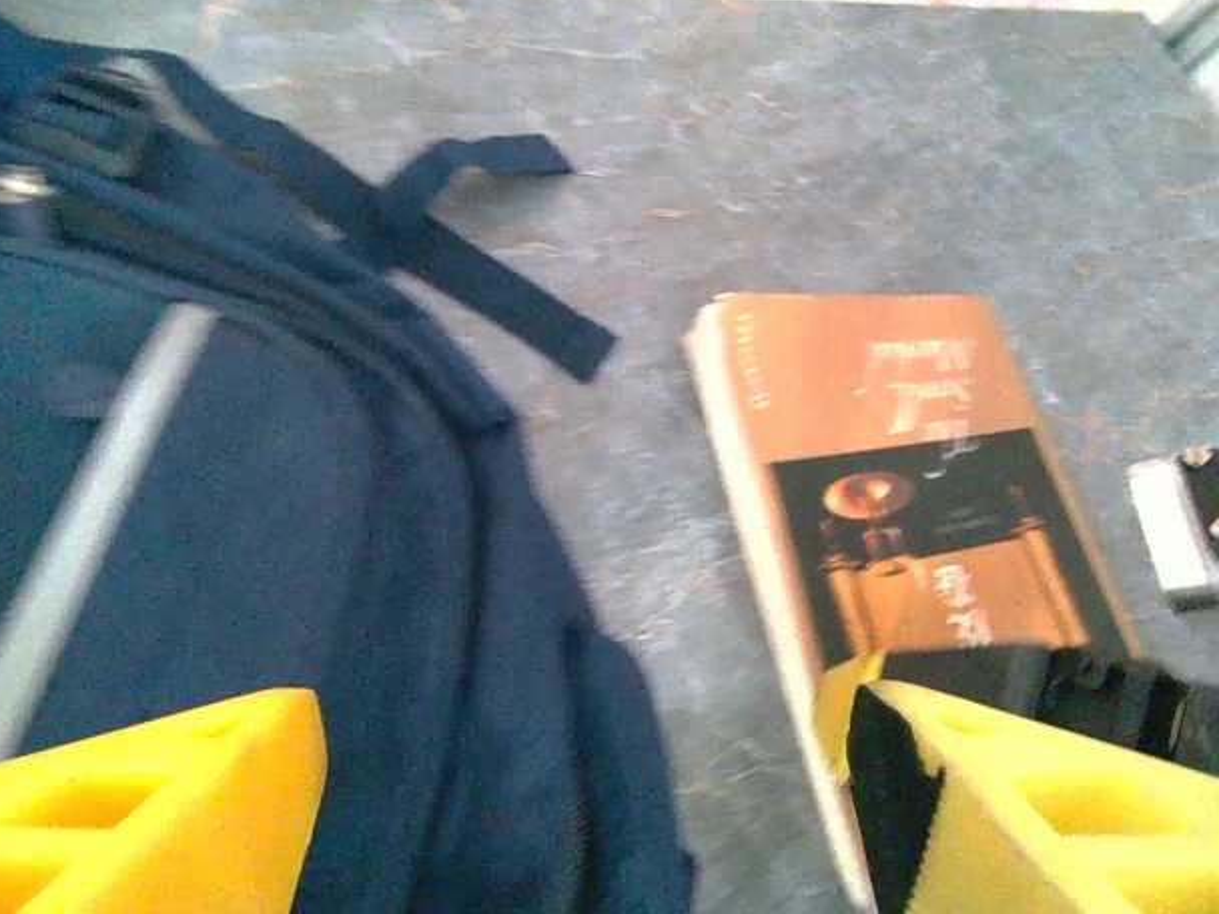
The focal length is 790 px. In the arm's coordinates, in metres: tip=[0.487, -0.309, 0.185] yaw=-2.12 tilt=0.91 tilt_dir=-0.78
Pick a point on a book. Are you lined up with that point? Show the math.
Book: at (899, 453)
Going straight down, the gripper lands at: (455, 760)
Error right in the picture: about 0.168 m
Error up in the picture: about 0.111 m
Picture right, in the arm's axes = (cos(yaw), sin(yaw)) = (cos(-2.12), sin(-2.12)) = (-0.522, -0.853)
Picture up, in the arm's axes = (-sin(yaw), cos(yaw)) = (0.853, -0.522)
Move = error right * picture right + error up * picture up = 0.168 * (-0.522, -0.853) + 0.111 * (0.853, -0.522) = (0.007, -0.201) m
Target = tip + move = (0.487, -0.309) + (0.007, -0.201) = (0.494, -0.510) m
Length of the move = sqrt(0.007^2 + (-0.201)^2) = 0.201 m
Lined up (within 0.02 m)? 0.201 >= 0.02, so no
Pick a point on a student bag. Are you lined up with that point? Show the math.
Student bag: at (237, 554)
Going straight down, the gripper lands at: (455, 760)
Error right in the picture: about -0.055 m
Error up in the picture: about 0.044 m
Picture right, in the arm's axes = (cos(yaw), sin(yaw)) = (cos(-2.12), sin(-2.12)) = (-0.522, -0.853)
Picture up, in the arm's axes = (-sin(yaw), cos(yaw)) = (0.853, -0.522)
Move = error right * picture right + error up * picture up = -0.055 * (-0.522, -0.853) + 0.044 * (0.853, -0.522) = (0.066, 0.024) m
Target = tip + move = (0.487, -0.309) + (0.066, 0.024) = (0.553, -0.285) m
Length of the move = sqrt(0.066^2 + 0.024^2) = 0.070 m
Lined up (within 0.02 m)? 0.070 >= 0.02, so no
